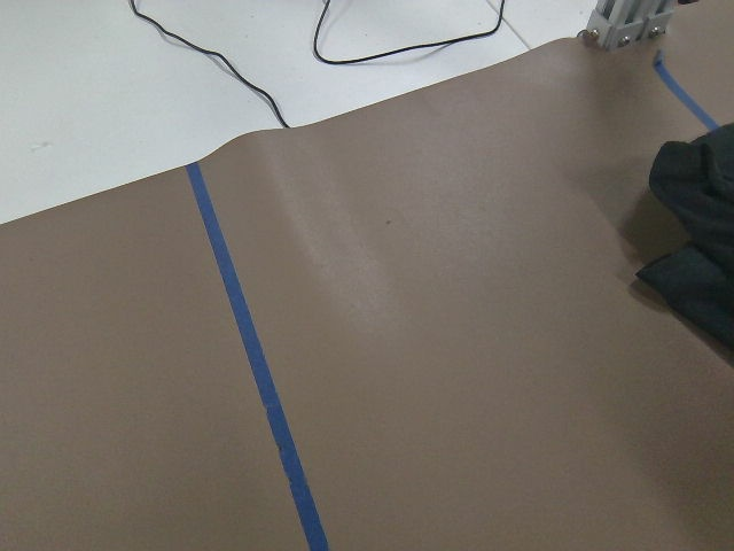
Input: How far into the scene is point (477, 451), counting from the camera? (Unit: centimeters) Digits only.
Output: 31.0
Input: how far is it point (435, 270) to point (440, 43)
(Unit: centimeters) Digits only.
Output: 39.9
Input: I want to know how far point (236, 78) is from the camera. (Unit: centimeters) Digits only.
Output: 62.7
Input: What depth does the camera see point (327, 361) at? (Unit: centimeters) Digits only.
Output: 34.1
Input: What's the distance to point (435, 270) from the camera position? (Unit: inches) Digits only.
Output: 14.6
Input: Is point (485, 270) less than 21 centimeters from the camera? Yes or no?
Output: no
